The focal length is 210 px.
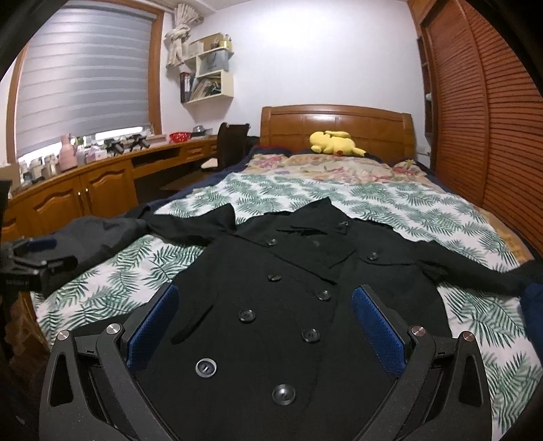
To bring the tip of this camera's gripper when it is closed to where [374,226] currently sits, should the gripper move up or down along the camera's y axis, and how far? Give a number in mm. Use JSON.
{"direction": "up", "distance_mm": 31}

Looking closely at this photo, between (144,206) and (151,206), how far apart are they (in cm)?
11.3

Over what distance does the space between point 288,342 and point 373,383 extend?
0.117 m

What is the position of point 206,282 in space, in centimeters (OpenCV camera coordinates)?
(-10.1, 10.0, 33.8)

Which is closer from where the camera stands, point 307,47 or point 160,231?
point 160,231

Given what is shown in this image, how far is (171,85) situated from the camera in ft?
5.670

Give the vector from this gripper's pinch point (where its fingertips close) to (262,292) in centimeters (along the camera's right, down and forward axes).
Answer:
(-0.5, 7.2, 19.0)

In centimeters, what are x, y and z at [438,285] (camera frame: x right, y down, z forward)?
(33.5, 11.7, 28.6)

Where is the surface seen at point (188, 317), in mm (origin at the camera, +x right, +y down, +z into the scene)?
(-110, 132, 263)

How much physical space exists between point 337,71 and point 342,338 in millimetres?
2185

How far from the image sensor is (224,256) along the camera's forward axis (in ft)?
1.317

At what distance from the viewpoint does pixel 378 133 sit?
5.125ft

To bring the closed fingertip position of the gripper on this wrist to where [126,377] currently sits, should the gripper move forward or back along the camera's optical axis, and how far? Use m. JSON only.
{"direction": "back", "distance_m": 0.088}

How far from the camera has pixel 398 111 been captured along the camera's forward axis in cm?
148.8

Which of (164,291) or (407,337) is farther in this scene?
(164,291)

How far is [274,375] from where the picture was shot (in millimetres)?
183

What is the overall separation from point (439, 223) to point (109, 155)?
5.834 feet

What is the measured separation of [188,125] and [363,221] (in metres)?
2.322

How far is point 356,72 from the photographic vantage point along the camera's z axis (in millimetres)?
1476

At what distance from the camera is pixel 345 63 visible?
147.1 cm

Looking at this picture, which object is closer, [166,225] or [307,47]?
[166,225]

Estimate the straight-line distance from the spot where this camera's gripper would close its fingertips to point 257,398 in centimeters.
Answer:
14.2

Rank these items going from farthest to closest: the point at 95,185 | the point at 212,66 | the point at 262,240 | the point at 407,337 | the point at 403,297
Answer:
the point at 212,66
the point at 95,185
the point at 262,240
the point at 403,297
the point at 407,337

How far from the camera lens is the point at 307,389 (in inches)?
6.43

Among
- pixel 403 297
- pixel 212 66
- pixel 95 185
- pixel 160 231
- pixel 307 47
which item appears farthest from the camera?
pixel 212 66

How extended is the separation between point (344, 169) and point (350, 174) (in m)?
0.105

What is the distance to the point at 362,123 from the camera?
1598mm
